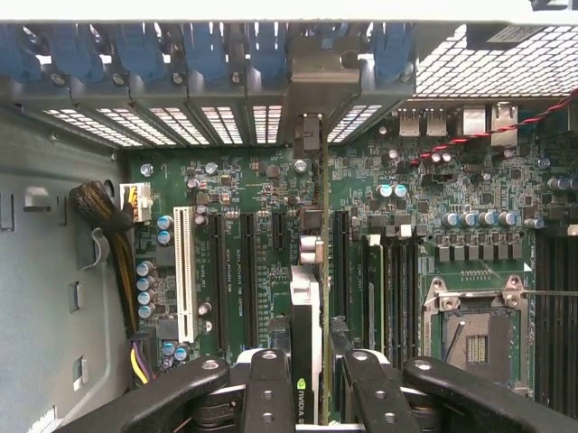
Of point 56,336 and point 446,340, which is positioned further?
point 446,340

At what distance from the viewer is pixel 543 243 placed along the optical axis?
24.7cm

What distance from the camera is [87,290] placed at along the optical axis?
18.6 centimetres

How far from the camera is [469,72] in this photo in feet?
0.540

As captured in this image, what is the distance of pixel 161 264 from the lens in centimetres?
22.8

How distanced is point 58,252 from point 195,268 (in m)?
0.086

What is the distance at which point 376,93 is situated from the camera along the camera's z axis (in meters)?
0.129

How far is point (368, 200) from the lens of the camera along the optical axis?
0.239 metres

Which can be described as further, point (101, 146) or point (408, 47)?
point (101, 146)

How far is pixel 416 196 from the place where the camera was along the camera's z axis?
241 mm

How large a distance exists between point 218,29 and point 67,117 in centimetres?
8.1

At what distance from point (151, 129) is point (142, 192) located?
5.2 centimetres

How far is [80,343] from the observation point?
0.178 meters

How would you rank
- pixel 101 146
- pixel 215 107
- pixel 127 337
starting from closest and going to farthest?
pixel 215 107
pixel 101 146
pixel 127 337

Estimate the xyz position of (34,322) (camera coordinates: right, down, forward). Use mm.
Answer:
(-103, 41, 143)

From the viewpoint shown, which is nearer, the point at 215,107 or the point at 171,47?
the point at 171,47

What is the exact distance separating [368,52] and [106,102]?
0.313 ft

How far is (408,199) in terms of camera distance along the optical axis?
9.48 inches

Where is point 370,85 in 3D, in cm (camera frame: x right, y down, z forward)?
(3.0, -4.9, 12.8)

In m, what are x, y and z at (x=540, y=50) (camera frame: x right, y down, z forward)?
(0.102, -0.069, 0.142)

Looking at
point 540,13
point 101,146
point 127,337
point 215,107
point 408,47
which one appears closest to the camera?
point 540,13

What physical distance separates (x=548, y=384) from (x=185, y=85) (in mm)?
303

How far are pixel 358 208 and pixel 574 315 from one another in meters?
0.175
